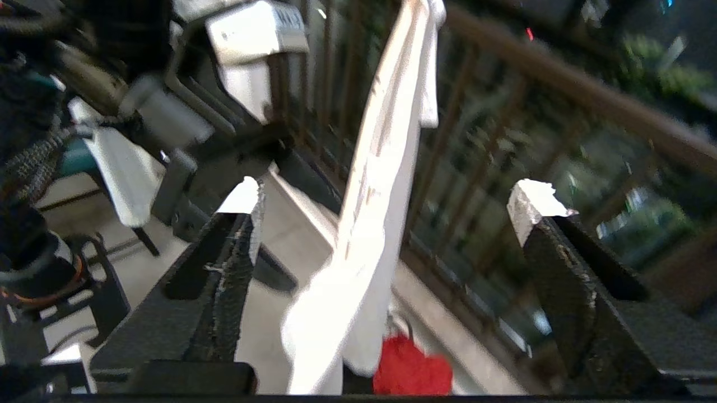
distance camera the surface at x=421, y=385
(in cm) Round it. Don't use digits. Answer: Ninety centimetres
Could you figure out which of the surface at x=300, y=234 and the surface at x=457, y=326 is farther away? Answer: The surface at x=300, y=234
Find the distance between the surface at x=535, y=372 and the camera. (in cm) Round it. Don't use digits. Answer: Ninety-eight centimetres
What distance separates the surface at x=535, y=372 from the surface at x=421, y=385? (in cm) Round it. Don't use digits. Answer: Thirty-three centimetres
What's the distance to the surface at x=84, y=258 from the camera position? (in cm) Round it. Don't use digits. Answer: Fifty-nine centimetres
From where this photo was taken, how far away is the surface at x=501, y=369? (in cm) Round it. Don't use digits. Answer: One hundred two centimetres
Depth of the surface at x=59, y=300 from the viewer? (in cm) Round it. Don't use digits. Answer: Fifty-four centimetres
